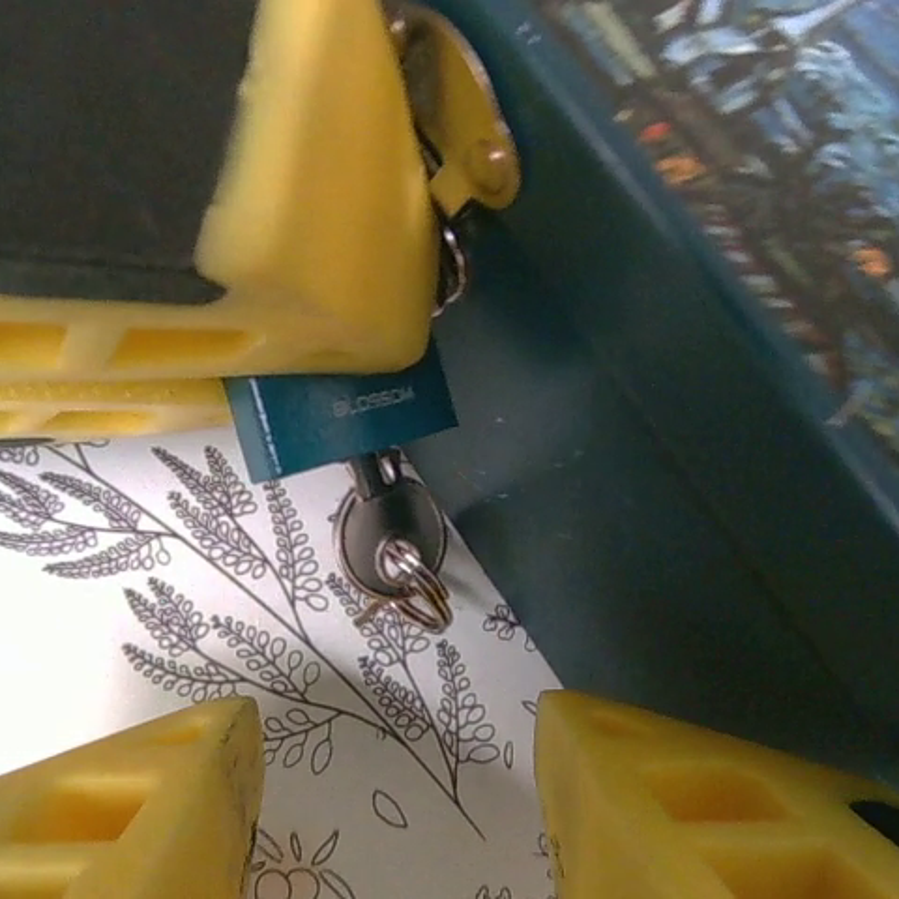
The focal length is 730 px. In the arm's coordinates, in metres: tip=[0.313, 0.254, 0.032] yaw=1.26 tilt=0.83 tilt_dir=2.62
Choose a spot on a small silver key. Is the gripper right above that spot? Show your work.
Small silver key: pixel (392, 532)
Spot straight below the gripper: (373, 728)
Gap right in the picture ~ -0.005 m, ignoring height (the point only appears right of the landing spot because of the viewpoint)
Gap up in the picture ~ 0.020 m
Picture right, in the arm's axes = (cos(yaw), sin(yaw)) = (cos(1.26), sin(1.26)) = (0.306, 0.952)
Picture up, in the arm's axes = (-sin(yaw), cos(yaw)) = (-0.952, 0.306)
Move = gap right * picture right + gap up * picture up = -0.005 * (0.306, 0.952) + 0.020 * (-0.952, 0.306) = (-0.021, 0.001) m
New position = tip + move = (0.313, 0.254) + (-0.021, 0.001) = (0.292, 0.255) m
Distance to move = sqrt((-0.021)**2 + 0.001**2) = 0.021 m
Lined up (within 0.02 m)? 0.021 >= 0.02, so no
